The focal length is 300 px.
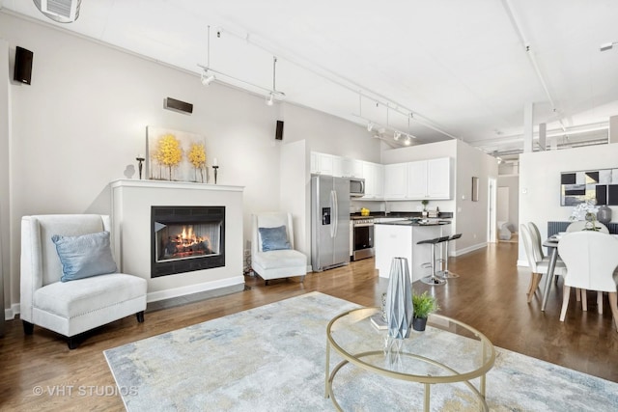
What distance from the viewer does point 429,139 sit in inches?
354

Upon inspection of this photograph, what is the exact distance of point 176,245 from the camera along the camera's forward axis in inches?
159

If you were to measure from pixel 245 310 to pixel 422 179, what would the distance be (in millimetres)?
5611

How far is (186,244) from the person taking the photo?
4137 millimetres

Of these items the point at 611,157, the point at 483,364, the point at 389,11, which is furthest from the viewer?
the point at 611,157

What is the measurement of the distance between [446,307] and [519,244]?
3630 mm

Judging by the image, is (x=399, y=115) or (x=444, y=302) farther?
(x=399, y=115)

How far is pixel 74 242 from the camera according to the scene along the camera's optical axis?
295cm

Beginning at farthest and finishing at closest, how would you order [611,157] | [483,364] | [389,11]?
[611,157] → [389,11] → [483,364]

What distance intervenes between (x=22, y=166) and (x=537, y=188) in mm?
8027

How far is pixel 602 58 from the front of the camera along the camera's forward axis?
4.02 m

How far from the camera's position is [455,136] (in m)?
8.38

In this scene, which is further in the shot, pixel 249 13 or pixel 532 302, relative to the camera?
pixel 532 302

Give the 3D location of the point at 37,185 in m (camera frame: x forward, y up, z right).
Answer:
(3.33, 0.23, -3.03)

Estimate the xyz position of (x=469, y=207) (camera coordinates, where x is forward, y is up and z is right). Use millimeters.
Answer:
(7734, -50, 4159)

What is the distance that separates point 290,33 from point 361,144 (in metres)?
4.45

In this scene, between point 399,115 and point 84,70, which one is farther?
point 399,115

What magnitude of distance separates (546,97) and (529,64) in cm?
167

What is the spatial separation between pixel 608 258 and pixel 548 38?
2.59 metres

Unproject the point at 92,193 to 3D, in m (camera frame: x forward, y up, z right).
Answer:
(3.70, 0.16, -2.68)

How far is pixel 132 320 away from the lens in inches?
124

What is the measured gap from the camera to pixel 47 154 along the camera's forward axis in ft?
11.1

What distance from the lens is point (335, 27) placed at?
3.38 metres
